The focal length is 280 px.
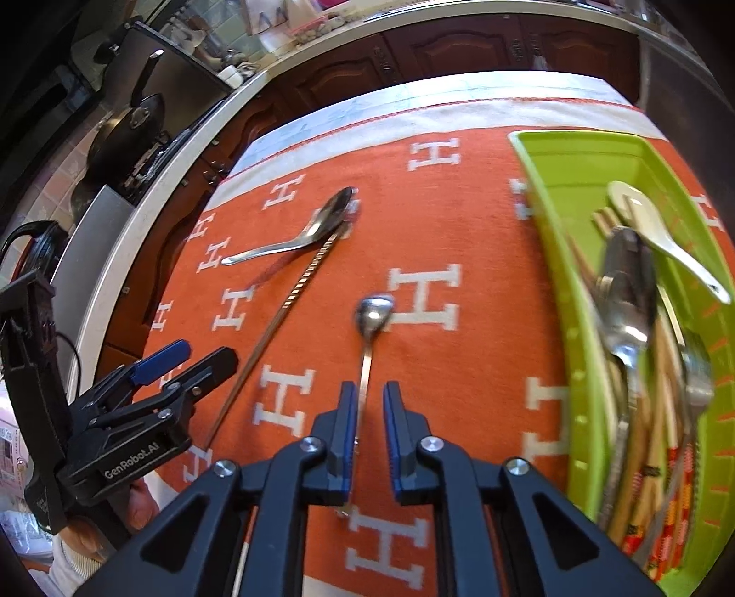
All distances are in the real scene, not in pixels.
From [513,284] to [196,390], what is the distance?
0.614 ft

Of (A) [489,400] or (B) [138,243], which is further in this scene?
(B) [138,243]

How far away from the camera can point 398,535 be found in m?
0.116

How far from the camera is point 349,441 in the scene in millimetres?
84

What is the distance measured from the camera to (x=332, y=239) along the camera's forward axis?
21.8 cm

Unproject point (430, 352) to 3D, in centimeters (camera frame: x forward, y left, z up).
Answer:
(15.4, -3.4, -2.0)

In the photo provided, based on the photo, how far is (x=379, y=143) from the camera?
26.2 centimetres

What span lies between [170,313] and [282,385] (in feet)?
0.773

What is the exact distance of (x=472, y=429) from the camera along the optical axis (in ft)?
0.419

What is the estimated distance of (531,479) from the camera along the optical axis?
2.42 inches

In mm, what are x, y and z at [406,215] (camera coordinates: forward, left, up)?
(202, -29, 77)

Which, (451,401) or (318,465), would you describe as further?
(451,401)

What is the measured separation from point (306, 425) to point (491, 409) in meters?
0.110

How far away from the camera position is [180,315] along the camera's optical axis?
28.6cm

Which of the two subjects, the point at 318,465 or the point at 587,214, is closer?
the point at 318,465

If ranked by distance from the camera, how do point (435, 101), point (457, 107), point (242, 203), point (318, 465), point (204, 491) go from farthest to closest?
point (242, 203) > point (435, 101) > point (457, 107) > point (318, 465) > point (204, 491)

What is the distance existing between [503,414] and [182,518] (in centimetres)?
13.9

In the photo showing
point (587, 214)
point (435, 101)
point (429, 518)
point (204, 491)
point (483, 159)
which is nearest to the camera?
point (204, 491)

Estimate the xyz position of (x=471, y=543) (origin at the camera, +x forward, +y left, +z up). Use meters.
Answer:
(0.043, -0.022, -0.049)

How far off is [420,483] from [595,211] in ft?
0.637

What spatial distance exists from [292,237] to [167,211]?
1.150 ft

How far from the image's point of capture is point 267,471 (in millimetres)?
70

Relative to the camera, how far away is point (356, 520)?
0.128 metres
